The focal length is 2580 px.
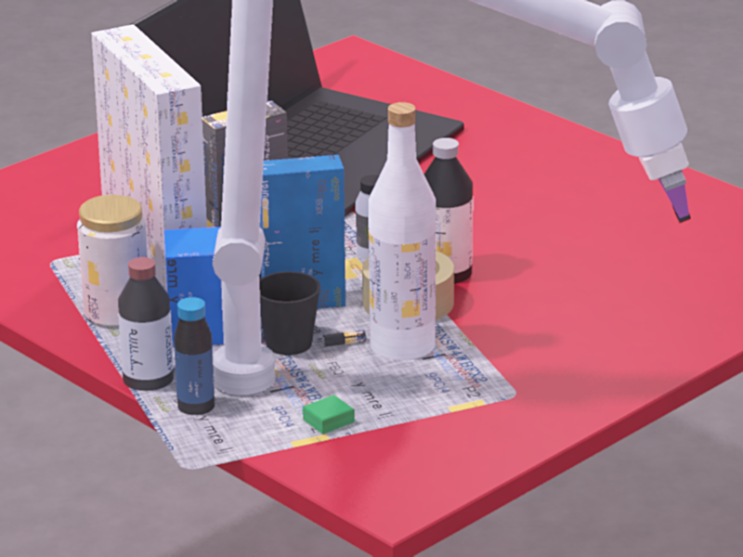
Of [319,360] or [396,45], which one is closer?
[319,360]

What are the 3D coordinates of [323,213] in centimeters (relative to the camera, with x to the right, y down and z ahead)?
(-5.6, -7.6, 303.0)

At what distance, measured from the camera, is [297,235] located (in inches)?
119.59

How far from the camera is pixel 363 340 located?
3.011m

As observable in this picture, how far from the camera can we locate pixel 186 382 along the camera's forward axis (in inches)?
112.43

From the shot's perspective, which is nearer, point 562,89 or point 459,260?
point 459,260

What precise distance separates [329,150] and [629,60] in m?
0.810

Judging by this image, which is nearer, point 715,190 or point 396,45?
point 715,190

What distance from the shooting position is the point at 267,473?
2768 mm

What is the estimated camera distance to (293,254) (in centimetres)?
304.9

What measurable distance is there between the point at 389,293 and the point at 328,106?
0.690 m

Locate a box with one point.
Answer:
[306,222]

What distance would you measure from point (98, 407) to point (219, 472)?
0.298 meters

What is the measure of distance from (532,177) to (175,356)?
2.396 feet

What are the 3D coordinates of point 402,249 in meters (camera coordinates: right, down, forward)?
(0.035, -0.033, 2.912)

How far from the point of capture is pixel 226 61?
3.460 meters

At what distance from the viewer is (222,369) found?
2900mm

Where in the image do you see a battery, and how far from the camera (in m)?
(344, 338), 3.004 m

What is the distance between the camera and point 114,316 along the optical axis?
304.1cm
